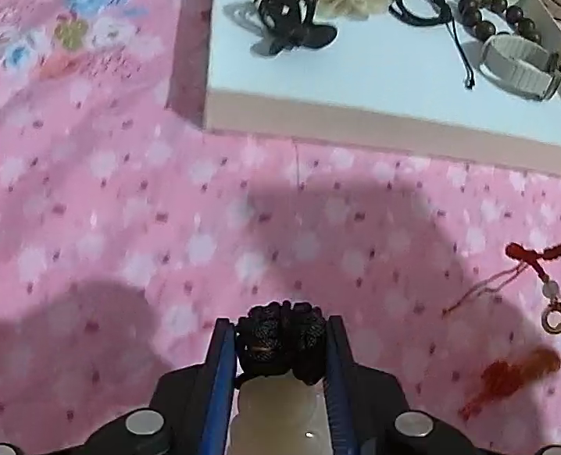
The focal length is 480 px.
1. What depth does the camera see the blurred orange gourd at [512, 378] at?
22.1 cm
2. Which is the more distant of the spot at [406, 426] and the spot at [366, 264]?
the spot at [366, 264]
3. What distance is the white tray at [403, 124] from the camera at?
26.3 cm
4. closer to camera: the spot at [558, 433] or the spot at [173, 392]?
the spot at [173, 392]
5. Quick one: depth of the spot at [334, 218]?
25.1 cm
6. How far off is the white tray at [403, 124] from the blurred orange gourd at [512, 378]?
15.2 cm
